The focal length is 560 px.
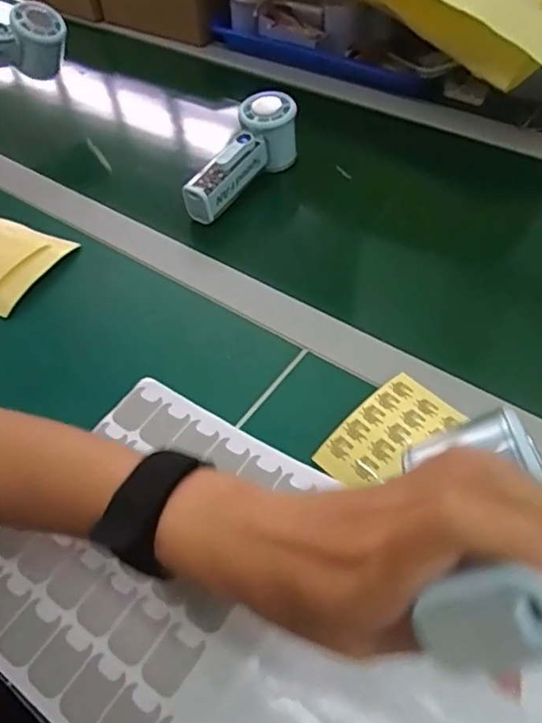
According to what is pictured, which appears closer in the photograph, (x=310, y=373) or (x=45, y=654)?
(x=45, y=654)

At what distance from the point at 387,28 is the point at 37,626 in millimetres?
776

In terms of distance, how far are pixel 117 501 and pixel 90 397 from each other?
231 mm

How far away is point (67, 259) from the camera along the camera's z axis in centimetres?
52.2

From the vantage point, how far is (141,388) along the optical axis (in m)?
0.413

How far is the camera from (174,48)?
0.786 m

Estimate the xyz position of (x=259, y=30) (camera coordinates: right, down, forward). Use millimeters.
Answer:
(-14, -418, 728)

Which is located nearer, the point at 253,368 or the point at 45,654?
the point at 45,654

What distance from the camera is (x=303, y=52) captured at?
0.709 m

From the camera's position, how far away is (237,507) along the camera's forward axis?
0.773ft

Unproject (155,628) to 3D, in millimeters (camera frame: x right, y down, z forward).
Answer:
(-65, 151, 306)

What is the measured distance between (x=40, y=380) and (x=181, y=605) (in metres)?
0.242

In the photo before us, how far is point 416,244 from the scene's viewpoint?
0.719 metres

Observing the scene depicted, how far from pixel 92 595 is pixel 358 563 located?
0.208 meters

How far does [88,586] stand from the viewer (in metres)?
0.325

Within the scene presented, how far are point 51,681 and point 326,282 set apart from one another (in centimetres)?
58.9

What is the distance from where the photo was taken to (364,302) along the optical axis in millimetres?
767

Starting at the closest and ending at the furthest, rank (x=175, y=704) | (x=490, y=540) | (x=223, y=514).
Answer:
(x=490, y=540) → (x=223, y=514) → (x=175, y=704)

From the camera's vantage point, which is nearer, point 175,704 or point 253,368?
point 175,704

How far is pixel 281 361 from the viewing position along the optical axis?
0.443 metres

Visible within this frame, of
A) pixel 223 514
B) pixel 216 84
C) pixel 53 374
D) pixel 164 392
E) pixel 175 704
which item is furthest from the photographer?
pixel 216 84

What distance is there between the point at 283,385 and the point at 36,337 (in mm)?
227

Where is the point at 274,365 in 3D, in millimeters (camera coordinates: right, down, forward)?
(3, 4, 441)
